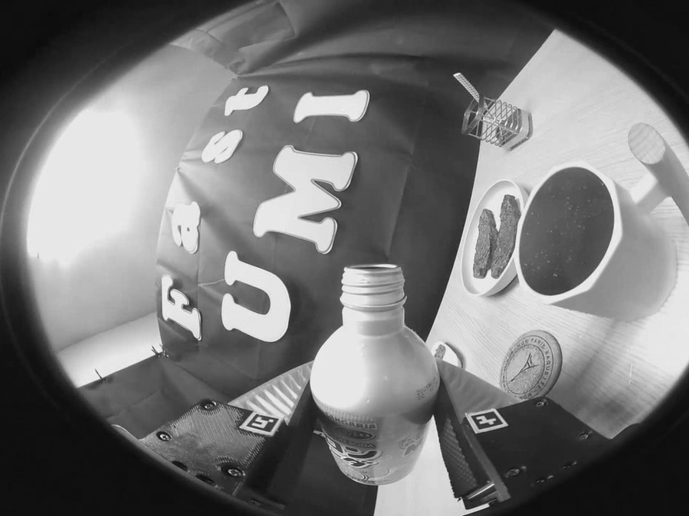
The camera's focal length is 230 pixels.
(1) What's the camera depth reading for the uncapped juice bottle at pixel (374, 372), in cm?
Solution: 8.7
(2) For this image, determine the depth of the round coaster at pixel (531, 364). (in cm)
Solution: 14.0
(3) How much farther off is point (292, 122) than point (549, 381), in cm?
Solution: 59.1
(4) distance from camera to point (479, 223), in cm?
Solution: 36.6
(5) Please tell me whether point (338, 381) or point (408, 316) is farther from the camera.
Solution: point (408, 316)
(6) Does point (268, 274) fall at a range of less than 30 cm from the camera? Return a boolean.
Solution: false
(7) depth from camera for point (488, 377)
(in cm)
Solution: 20.6
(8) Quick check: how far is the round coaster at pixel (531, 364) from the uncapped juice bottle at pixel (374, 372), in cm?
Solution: 17.1
